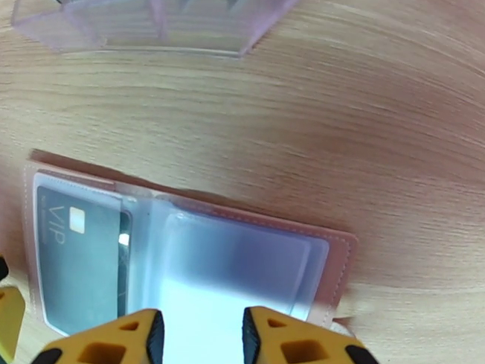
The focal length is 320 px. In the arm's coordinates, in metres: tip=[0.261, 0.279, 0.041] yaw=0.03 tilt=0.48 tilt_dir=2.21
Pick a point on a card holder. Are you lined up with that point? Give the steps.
Card holder: at (196, 260)
Spot straight below the gripper: (228, 279)
Error right in the picture: about -0.014 m
Error up in the picture: about 0.007 m
Picture right, in the arm's axes = (cos(yaw), sin(yaw)) = (cos(0.03), sin(0.03)) = (1.000, 0.030)
Picture up, in the arm's axes = (-sin(yaw), cos(yaw)) = (-0.030, 1.000)
Move = error right * picture right + error up * picture up = -0.014 * (1.000, 0.030) + 0.007 * (-0.030, 1.000) = (-0.014, 0.007) m
Goal = tip + move = (0.261, 0.279) + (-0.014, 0.007) = (0.247, 0.286) m
Distance to move = sqrt((-0.014)^2 + 0.007^2) = 0.016 m
Lined up (within 0.02 m)? 0.016 < 0.02, so yes
